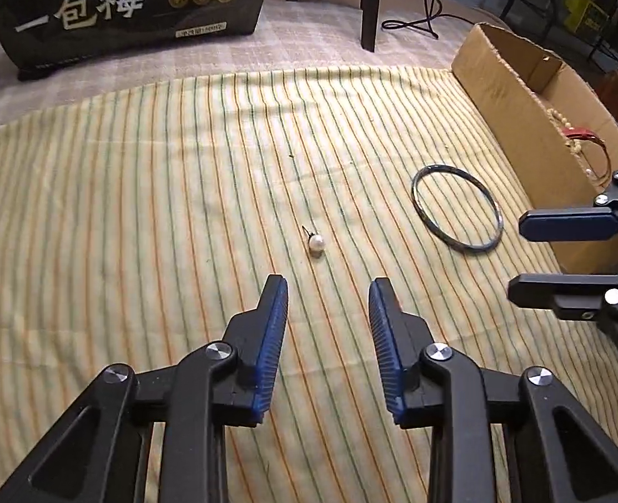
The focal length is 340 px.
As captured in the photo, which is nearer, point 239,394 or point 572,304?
point 239,394

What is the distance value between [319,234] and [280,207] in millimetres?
26

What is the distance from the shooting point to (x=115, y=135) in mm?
180

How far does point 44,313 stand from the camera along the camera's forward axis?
12.6cm

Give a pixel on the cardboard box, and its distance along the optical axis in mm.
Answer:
(518,99), 215 mm

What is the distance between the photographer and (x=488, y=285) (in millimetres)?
187

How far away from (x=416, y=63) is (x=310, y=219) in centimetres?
23.3

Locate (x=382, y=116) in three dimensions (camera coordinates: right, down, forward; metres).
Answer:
(0.056, -0.100, 0.239)

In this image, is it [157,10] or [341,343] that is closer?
[341,343]

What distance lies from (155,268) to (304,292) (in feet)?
0.239

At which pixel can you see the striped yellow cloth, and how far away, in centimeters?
[101, 210], 15.8 centimeters

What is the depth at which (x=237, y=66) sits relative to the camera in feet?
0.785

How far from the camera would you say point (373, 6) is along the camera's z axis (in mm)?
280

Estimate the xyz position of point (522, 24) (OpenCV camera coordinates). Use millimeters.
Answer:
(1532, -1558, 1679)

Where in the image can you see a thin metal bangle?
(458,206)

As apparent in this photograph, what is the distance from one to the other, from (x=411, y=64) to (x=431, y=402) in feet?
1.063

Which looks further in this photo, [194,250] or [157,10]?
[157,10]

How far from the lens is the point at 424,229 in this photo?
19.7 cm

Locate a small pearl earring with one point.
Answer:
[316, 244]

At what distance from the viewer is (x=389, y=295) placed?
0.365 ft

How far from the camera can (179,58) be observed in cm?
23.1
